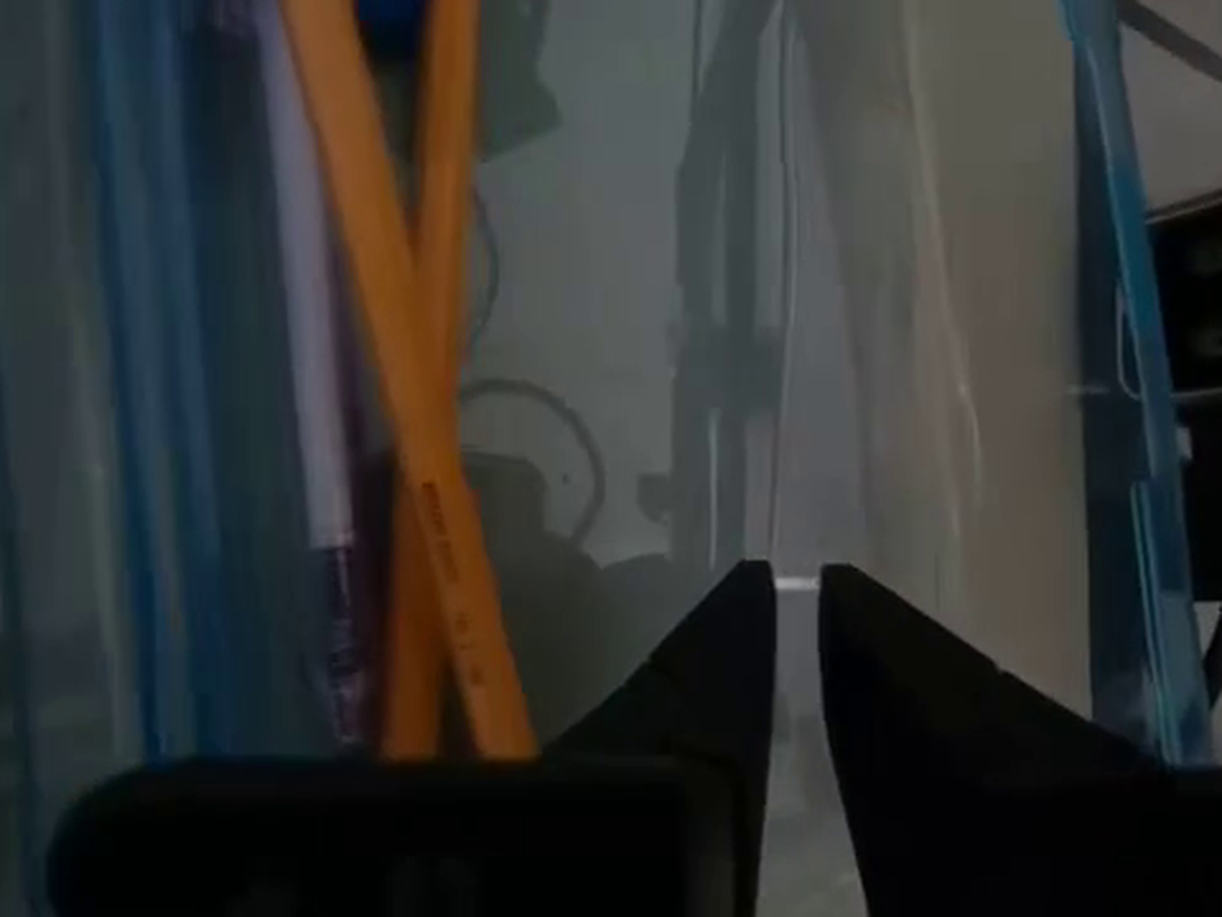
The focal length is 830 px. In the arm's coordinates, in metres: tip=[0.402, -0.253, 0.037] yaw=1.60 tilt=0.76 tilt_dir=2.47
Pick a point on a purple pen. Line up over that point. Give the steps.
Purple pen: at (314, 383)
Spot straight below the gripper: (689, 617)
Error right in the picture ≈ -0.060 m
Error up in the picture ≈ 0.029 m
Picture right, in the arm's axes = (cos(yaw), sin(yaw)) = (cos(1.60), sin(1.60)) = (-0.029, 1.000)
Picture up, in the arm's axes = (-sin(yaw), cos(yaw)) = (-1.000, -0.029)
Move = error right × picture right + error up × picture up = -0.060 × (-0.029, 1.000) + 0.029 × (-1.000, -0.029) = (-0.027, -0.061) m
New position = tip + move = (0.402, -0.253) + (-0.027, -0.061) = (0.375, -0.314) m
Length of the move = √((-0.027)² + (-0.061)²) = 0.067 m
Lined up before moving (within 0.02 m)? 0.067 ≥ 0.02, so no
